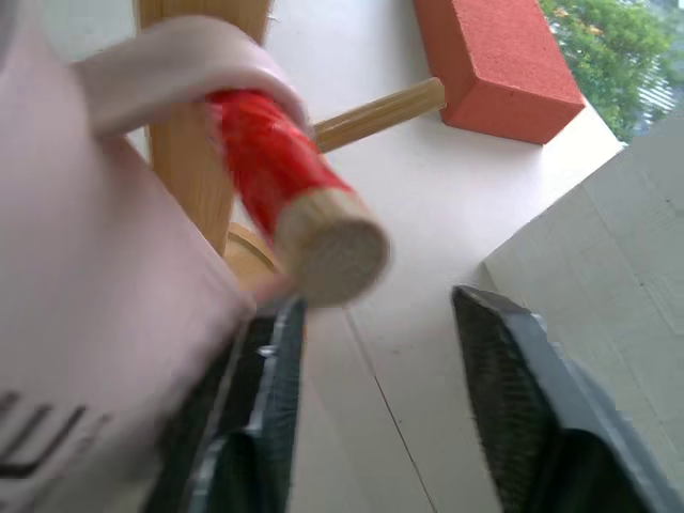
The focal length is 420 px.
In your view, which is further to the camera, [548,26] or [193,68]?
[548,26]

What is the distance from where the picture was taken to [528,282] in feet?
0.799

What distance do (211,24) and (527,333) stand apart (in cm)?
7.2

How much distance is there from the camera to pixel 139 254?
0.063 metres

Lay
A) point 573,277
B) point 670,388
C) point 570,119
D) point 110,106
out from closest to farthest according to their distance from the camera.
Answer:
point 110,106 → point 670,388 → point 573,277 → point 570,119

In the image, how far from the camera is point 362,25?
14.69 inches

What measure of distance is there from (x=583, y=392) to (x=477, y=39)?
32.6 centimetres

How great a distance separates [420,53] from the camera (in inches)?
14.86

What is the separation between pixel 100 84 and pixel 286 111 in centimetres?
2.7

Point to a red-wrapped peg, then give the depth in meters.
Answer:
(278, 181), 0.056 meters

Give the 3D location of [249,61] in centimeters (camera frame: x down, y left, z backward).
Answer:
(-3.0, 1.3, -6.4)

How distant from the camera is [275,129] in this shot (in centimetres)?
6.1

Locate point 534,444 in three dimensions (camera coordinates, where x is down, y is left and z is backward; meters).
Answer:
(0.028, -0.029, -0.062)

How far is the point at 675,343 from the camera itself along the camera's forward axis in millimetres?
173

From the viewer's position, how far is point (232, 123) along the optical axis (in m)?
0.061

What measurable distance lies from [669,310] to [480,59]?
218mm

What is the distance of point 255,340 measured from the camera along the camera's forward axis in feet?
0.233

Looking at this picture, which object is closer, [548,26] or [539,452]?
[539,452]
